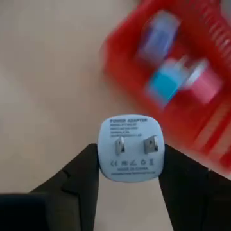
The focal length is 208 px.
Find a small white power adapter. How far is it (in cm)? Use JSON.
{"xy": [132, 147], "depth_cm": 9.1}
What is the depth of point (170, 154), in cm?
9.0
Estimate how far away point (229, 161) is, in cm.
17.8
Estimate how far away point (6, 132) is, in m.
0.175
